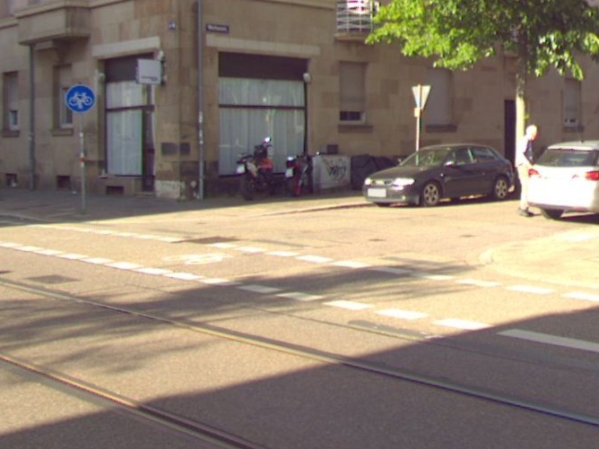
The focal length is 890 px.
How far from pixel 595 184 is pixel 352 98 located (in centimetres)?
1222

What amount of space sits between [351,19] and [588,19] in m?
6.84

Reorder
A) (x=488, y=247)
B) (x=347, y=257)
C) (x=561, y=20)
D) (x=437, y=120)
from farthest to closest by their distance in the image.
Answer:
1. (x=437, y=120)
2. (x=561, y=20)
3. (x=488, y=247)
4. (x=347, y=257)

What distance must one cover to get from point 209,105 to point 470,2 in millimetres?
7135

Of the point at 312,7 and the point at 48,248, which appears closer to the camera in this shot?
the point at 48,248

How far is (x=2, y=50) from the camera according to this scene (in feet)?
100

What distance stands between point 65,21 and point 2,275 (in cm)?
1606

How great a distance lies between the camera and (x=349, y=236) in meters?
14.3

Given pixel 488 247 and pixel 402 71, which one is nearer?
pixel 488 247

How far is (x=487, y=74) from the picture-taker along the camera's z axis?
29639 mm

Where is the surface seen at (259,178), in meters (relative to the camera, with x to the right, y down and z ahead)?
(-0.94, -1.12, 22.87)

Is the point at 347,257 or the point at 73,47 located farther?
the point at 73,47

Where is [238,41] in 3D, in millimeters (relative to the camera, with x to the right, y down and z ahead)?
(-1524, -4593, 23462)

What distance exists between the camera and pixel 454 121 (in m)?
28.8

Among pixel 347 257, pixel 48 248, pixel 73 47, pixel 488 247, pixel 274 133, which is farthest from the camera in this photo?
pixel 73 47

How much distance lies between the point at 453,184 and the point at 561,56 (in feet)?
16.2

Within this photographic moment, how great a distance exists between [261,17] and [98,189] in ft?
21.3

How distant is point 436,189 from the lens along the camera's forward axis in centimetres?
2001

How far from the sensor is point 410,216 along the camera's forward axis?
56.4 ft

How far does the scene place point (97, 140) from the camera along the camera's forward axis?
25929mm

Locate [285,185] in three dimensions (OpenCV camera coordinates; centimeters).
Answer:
(-32, -104, 2467)

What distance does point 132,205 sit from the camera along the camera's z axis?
21.7 metres

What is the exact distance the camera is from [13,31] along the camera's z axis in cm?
2976
